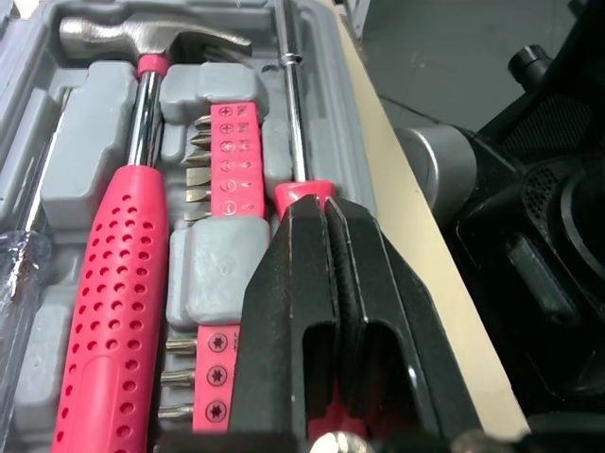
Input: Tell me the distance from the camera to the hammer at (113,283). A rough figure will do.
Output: Depth: 9 centimetres.
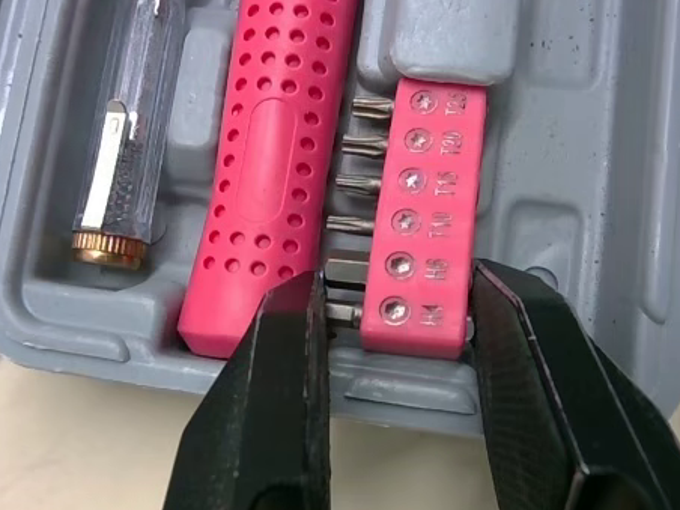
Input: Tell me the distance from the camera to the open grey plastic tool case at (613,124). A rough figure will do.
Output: Depth: 11 centimetres.
